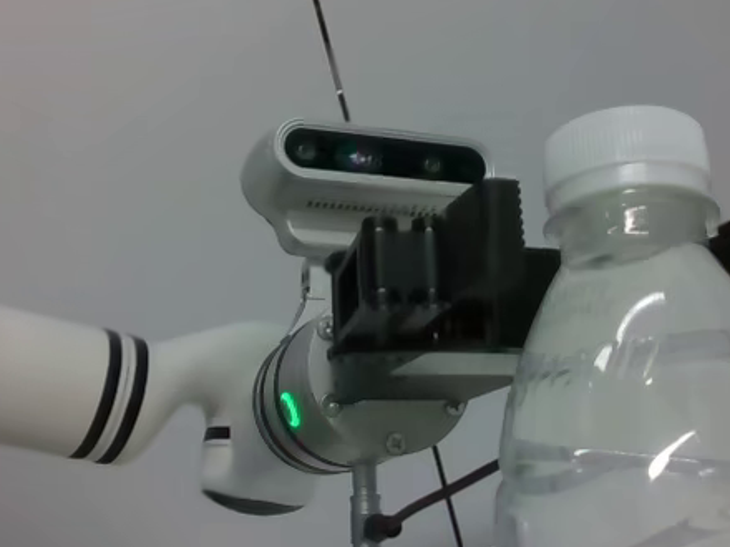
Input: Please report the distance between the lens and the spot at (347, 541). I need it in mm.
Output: Its depth is about 774 mm.
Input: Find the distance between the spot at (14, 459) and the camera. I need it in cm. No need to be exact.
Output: It's 73 cm away.
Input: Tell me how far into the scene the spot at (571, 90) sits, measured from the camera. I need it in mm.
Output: It's about 740 mm away.
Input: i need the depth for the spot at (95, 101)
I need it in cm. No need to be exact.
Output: Its depth is about 71 cm.
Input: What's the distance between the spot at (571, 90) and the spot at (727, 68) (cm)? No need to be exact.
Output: About 12 cm apart.
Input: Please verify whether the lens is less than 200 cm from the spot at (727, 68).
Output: yes
